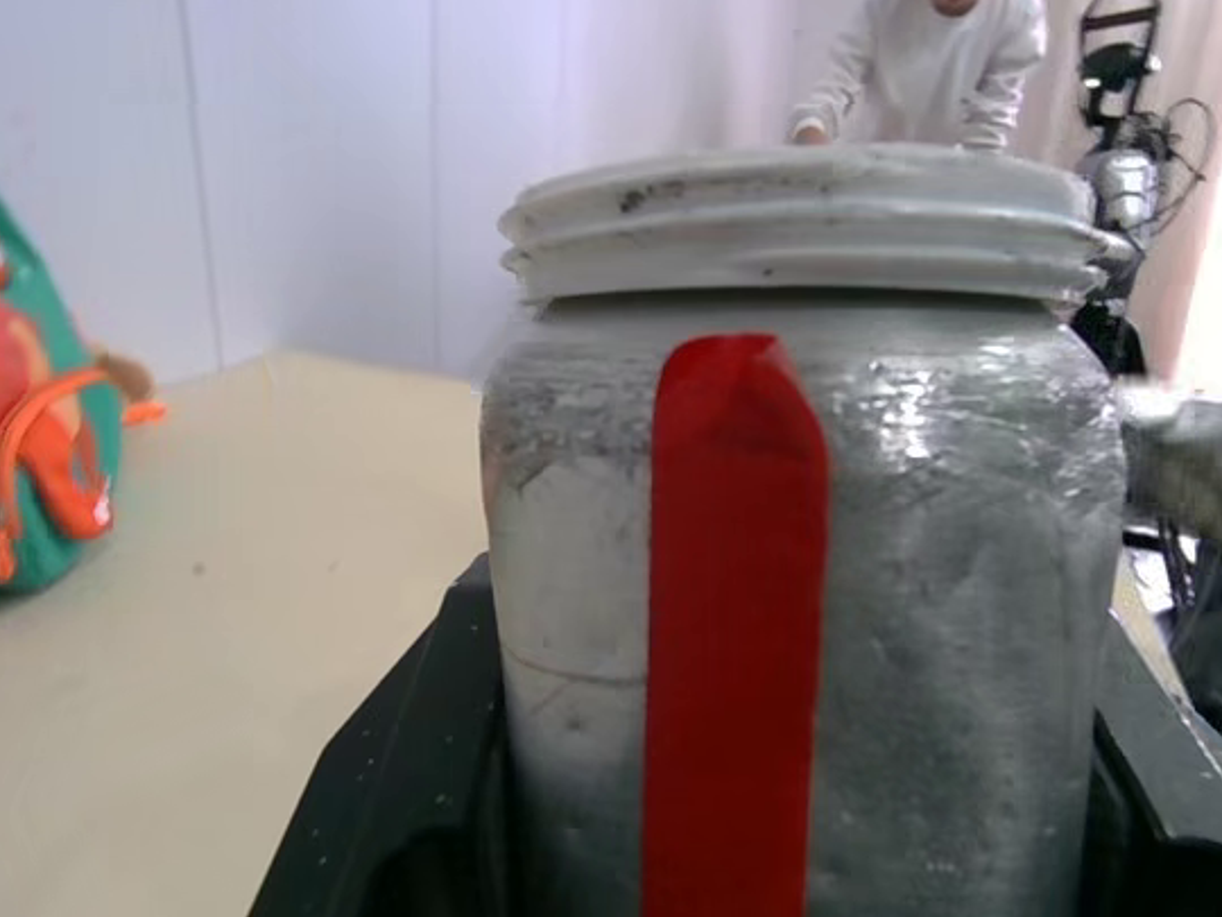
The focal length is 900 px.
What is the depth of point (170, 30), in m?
0.67
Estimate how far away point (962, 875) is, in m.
0.06
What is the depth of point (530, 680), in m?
0.06
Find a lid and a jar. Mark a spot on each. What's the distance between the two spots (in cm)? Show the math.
Lid: pixel (910, 218), depth ~ 5.7 cm
Jar: pixel (910, 270), depth ~ 5.8 cm
Offset across the image ~ 0.3 cm
Depth offset = 5.8 - 5.7 = 0.1 cm
Distance = sqrt(offset across the image**2 + depth offset**2) = sqrt(0.3**2 + 0.1**2) = 0.3 cm
